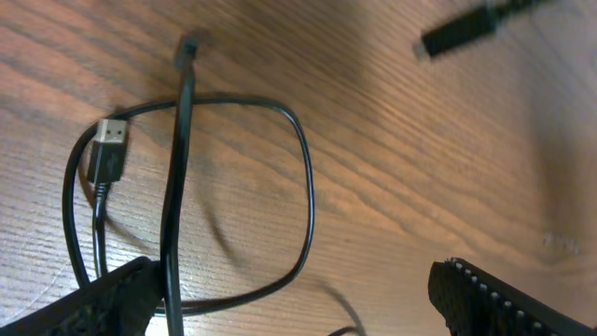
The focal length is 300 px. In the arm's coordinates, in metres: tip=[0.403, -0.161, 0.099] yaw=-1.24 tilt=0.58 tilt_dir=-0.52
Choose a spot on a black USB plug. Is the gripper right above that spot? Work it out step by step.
Black USB plug: pixel (108, 149)
Where the gripper would land: (224, 208)
Error right in the image ≈ -0.060 m
Error up in the image ≈ 0.037 m
Image right, in the arm's axes = (cos(yaw), sin(yaw)) = (cos(-1.24), sin(-1.24)) = (0.325, -0.946)
Image up, in the arm's axes = (-sin(yaw), cos(yaw)) = (0.946, 0.325)
Move = error right · image right + error up · image up = -0.060 · (0.325, -0.946) + 0.037 · (0.946, 0.325) = (0.016, 0.069) m
New position = tip + move = (0.403, -0.161) + (0.016, 0.069) = (0.419, -0.092) m
Distance to move = √(0.016² + 0.069²) = 0.071 m
Lined up (within 0.02 m)? 0.071 ≥ 0.02, so no
